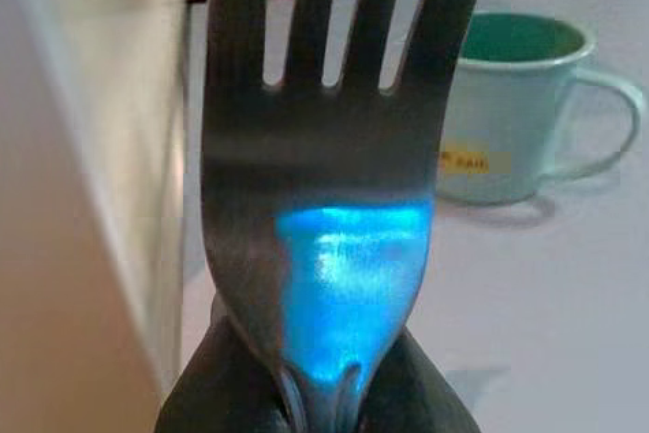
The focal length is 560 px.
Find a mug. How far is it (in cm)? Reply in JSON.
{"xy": [519, 68], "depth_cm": 24.9}
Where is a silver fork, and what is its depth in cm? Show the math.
Position in the image: (317, 171)
Edges: (202, 139), (431, 192)
Apparent span = sqrt((431 - 202)^2 + (192 - 139)^2) = 235 px
True span ≈ 3.3 cm
Distance from the camera = focal length * true span / apparent span = 560 * 3.3 / 235 = 7.9 cm
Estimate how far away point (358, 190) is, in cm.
7.6
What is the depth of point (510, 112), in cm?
26.4
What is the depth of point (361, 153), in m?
0.08
